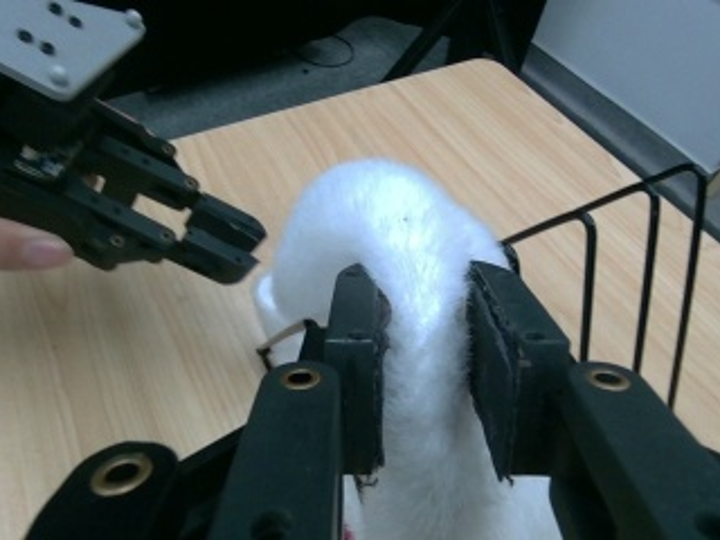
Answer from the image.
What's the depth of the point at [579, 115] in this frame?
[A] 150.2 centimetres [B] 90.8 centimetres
[A] 150.2 centimetres
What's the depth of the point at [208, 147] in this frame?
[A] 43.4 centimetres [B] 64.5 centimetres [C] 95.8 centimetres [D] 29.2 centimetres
[A] 43.4 centimetres
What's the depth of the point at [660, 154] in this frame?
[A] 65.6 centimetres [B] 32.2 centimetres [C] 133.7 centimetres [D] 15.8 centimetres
[C] 133.7 centimetres
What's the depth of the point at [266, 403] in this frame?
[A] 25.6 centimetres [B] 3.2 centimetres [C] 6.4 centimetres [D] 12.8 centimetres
[C] 6.4 centimetres
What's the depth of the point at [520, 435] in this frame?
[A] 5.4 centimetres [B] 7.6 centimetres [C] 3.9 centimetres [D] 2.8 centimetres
[B] 7.6 centimetres
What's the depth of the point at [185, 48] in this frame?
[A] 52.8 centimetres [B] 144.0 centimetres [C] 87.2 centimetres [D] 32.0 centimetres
[B] 144.0 centimetres
